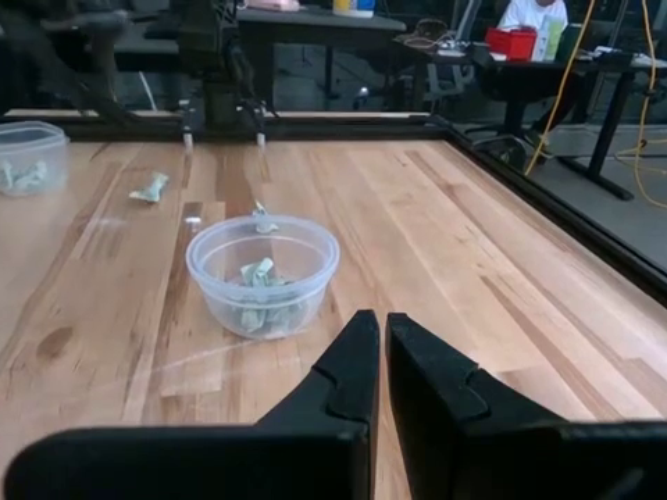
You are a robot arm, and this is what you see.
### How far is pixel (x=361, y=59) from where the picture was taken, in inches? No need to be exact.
About 123 in from the camera.

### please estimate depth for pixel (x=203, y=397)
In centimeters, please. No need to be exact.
Roughly 27 cm.

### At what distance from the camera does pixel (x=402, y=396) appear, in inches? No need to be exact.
Roughly 3 in.

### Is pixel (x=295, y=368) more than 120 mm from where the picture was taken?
yes

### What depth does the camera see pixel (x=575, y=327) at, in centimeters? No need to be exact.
35 cm from the camera.

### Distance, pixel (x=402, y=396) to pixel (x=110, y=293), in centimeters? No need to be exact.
Estimated: 32 cm.

